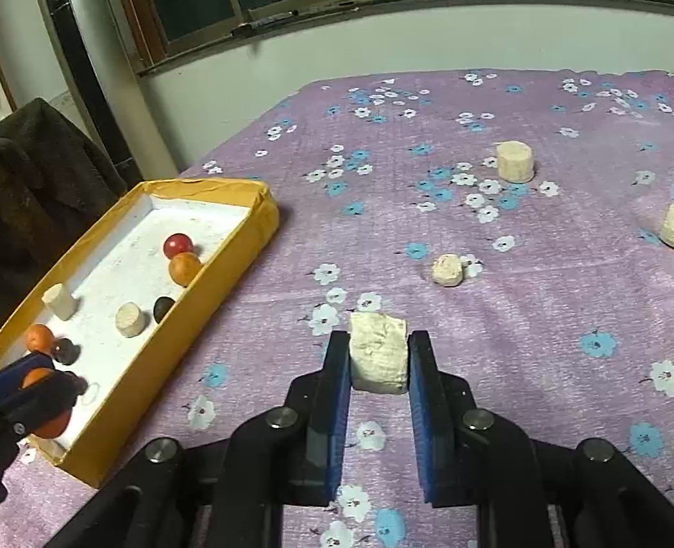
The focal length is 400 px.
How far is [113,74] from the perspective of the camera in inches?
58.68

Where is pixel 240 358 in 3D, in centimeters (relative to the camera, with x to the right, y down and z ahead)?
(-6.9, 6.0, 27.2)

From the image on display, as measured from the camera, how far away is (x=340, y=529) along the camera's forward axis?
0.553ft

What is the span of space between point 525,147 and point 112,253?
1.540 ft

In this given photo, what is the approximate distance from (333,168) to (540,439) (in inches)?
14.24

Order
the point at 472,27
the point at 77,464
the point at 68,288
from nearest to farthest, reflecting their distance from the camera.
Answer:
the point at 77,464 < the point at 68,288 < the point at 472,27

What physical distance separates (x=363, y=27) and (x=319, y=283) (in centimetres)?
122.3

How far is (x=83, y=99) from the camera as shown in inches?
56.85

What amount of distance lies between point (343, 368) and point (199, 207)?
1.250ft

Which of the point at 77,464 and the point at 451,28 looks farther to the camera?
the point at 451,28

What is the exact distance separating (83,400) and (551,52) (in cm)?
135.3

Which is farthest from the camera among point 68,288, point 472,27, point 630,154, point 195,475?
point 472,27

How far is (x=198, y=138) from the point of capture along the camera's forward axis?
192.9cm

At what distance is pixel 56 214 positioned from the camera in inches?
35.62

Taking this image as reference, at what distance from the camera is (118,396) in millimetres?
228

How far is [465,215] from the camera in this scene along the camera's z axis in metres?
0.316

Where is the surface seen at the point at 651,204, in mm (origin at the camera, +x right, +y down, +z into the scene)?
(264, -54, 251)

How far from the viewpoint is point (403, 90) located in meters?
0.578

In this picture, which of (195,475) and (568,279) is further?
(568,279)

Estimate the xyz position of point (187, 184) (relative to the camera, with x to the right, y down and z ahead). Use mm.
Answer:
(-175, -100, 427)

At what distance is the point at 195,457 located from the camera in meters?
0.072

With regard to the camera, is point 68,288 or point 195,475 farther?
point 68,288

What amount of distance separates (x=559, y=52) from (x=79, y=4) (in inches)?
78.31
